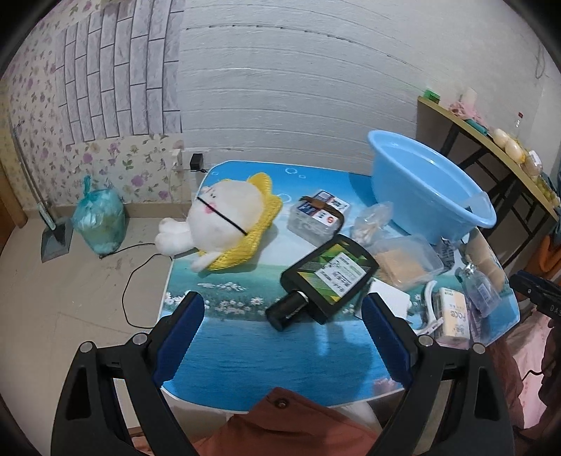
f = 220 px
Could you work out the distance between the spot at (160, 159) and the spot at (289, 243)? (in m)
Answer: 0.780
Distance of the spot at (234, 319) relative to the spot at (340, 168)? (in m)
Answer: 0.828
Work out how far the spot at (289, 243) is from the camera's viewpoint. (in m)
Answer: 0.244
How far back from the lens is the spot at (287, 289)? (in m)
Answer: 0.195
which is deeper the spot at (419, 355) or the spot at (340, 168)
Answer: spot at (340, 168)
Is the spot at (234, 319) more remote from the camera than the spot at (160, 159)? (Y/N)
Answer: N
